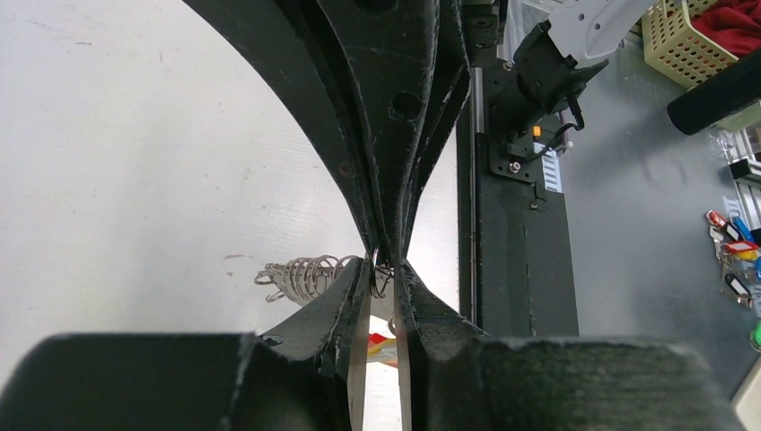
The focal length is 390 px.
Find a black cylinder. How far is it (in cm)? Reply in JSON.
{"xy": [728, 93], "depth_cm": 61.0}
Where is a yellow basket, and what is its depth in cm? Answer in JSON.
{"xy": [686, 56], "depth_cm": 66.7}
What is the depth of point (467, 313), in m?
0.420
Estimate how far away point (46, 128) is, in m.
0.348
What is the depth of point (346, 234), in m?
0.405
